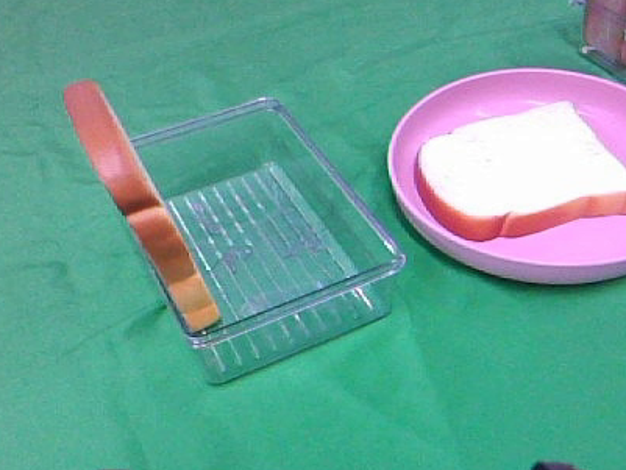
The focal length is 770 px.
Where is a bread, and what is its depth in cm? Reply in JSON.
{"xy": [519, 174], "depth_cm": 51.8}
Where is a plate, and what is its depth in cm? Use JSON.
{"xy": [587, 250], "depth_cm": 49.6}
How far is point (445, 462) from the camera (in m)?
0.41
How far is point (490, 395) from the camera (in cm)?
43.2
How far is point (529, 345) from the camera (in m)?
0.45
